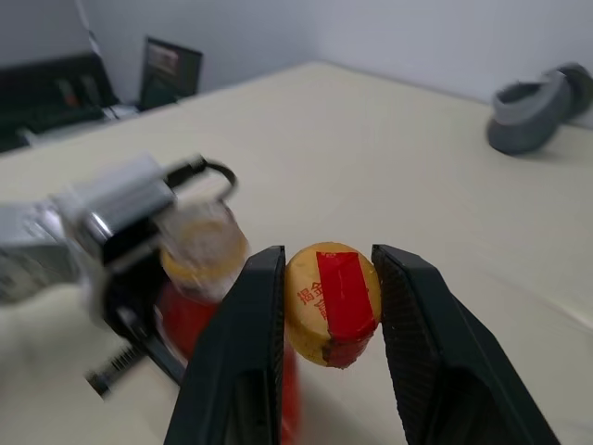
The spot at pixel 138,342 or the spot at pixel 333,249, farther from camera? The spot at pixel 138,342
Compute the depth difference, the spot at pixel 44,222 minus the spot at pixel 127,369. Approximately 4.8 centimetres
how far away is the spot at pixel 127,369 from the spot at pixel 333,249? Approximately 15.4 centimetres
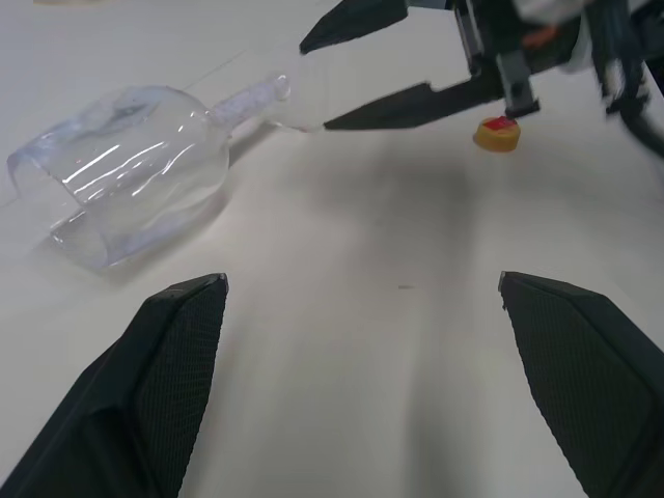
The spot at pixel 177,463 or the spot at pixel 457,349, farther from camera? The spot at pixel 457,349
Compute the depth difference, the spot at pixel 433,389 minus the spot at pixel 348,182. Approximately -10.4 centimetres
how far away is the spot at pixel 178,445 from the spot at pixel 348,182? Approximately 22.1 centimetres
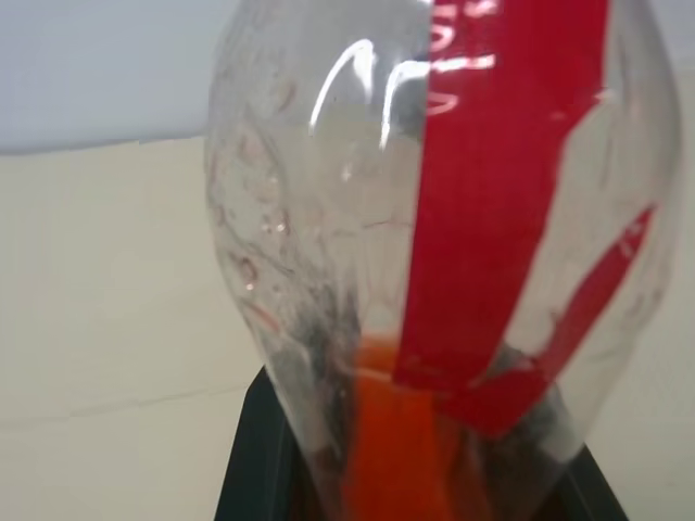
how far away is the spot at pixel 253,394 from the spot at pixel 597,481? Approximately 5.4 centimetres
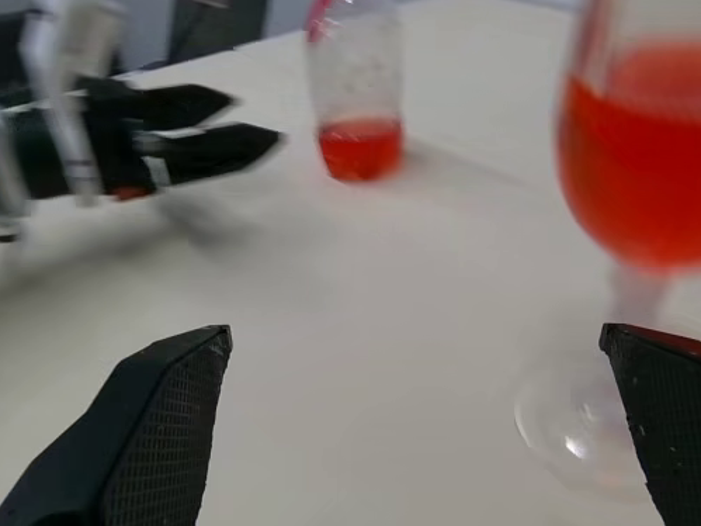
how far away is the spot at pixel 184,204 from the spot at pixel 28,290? Approximately 11.6 centimetres
